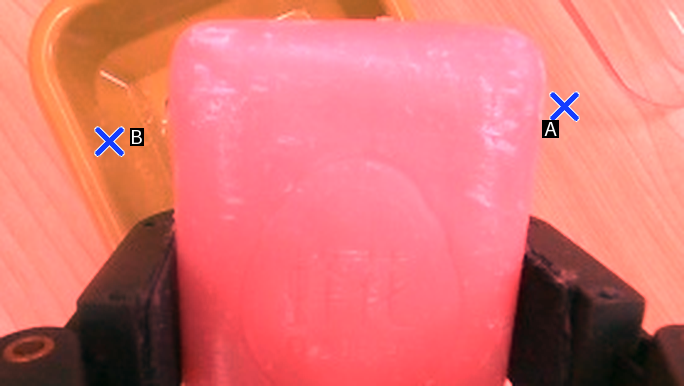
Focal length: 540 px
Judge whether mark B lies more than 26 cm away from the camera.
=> no
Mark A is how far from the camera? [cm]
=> Around 18.3 cm.
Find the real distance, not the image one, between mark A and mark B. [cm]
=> Somewhere around 14.2 cm.
